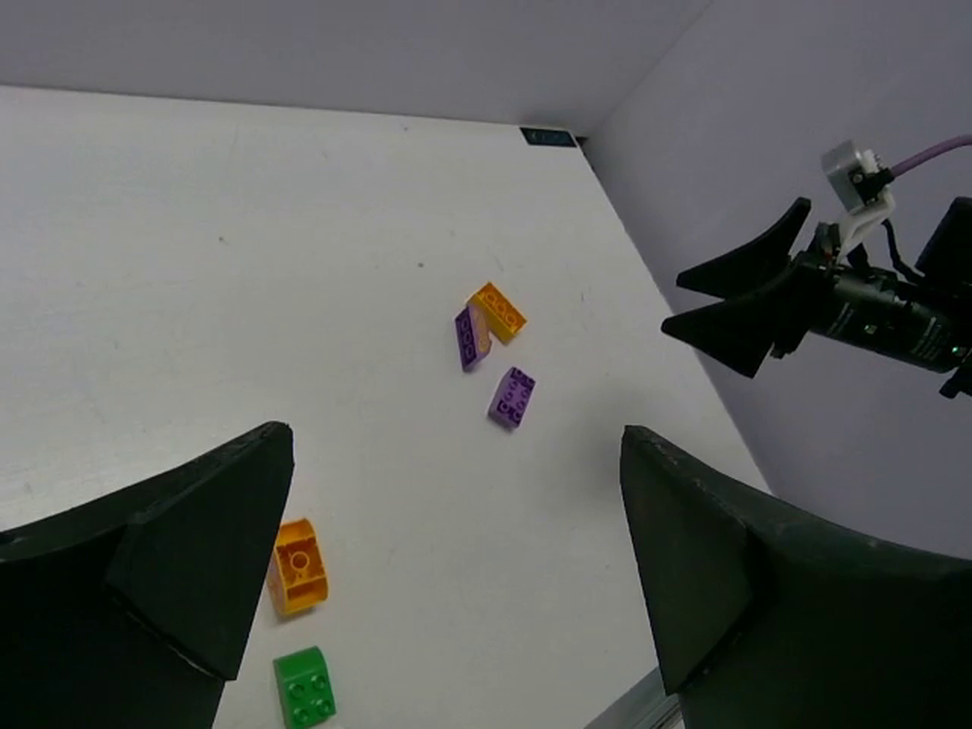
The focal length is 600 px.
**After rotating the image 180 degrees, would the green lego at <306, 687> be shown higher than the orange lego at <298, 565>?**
yes

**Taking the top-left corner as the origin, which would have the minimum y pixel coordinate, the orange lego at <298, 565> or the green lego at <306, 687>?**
the orange lego

